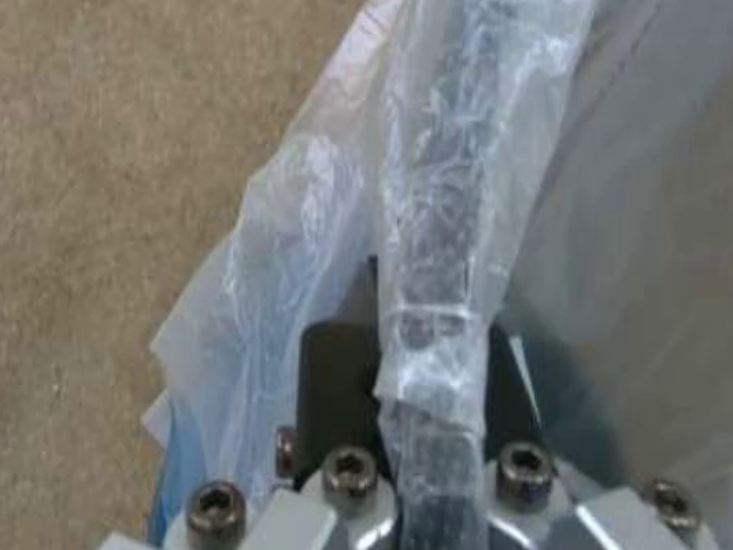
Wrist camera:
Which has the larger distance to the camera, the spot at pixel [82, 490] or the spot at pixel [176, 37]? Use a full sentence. From the camera's viewpoint, the farther of the spot at pixel [82, 490] and the spot at pixel [176, 37] is the spot at pixel [176, 37].
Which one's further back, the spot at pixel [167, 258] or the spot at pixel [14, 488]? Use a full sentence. Seen from the camera, of the spot at pixel [167, 258] and the spot at pixel [14, 488] the further one is the spot at pixel [167, 258].
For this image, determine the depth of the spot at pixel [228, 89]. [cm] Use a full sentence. The distance from the camera to the spot at pixel [228, 89] is 45.9 centimetres.
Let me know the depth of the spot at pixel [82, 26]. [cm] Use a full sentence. By my estimate, the spot at pixel [82, 26] is 45.0 centimetres from the camera.
